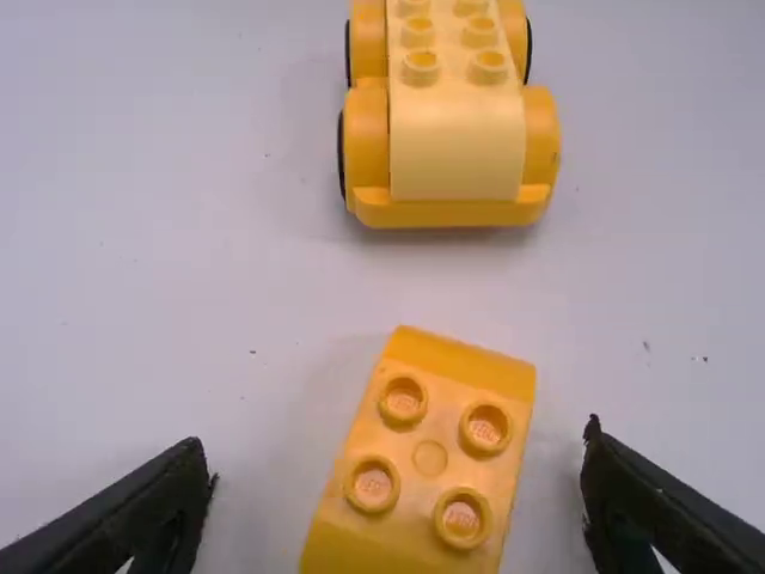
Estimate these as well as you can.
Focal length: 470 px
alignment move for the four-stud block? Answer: 0.009 m right, 0.011 m up.
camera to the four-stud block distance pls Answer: 0.084 m.
